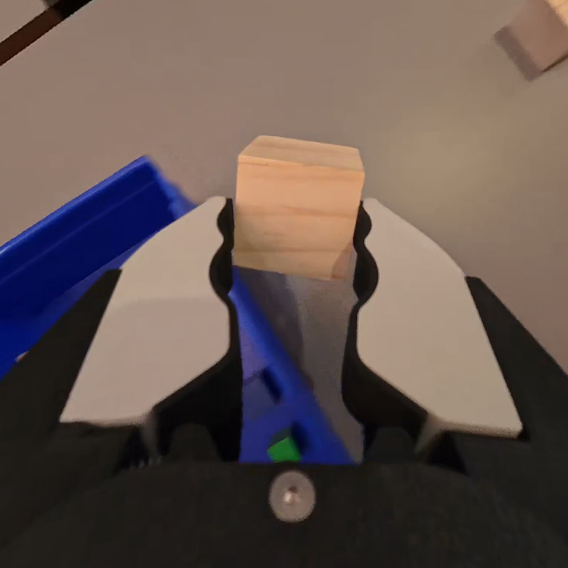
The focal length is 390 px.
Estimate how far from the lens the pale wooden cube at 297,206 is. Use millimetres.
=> 119 mm
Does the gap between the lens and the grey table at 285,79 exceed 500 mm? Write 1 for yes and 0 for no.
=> 0
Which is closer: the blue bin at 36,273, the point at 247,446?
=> the blue bin at 36,273
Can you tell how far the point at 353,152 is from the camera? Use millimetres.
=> 131 mm
